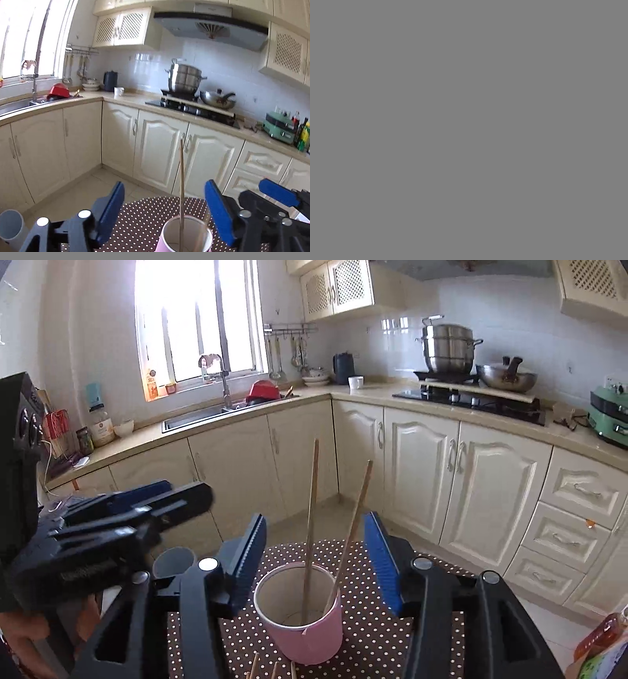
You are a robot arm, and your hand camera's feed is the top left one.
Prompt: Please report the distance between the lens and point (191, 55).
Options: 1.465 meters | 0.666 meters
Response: 1.465 meters

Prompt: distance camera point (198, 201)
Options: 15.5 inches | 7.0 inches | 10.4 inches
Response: 15.5 inches

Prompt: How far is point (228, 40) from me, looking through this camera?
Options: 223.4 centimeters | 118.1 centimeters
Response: 118.1 centimeters

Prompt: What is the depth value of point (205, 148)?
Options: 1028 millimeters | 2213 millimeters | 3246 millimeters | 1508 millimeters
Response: 1028 millimeters

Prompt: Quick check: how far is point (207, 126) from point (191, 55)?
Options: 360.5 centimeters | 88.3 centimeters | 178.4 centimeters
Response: 88.3 centimeters

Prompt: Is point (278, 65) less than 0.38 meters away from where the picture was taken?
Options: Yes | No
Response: No

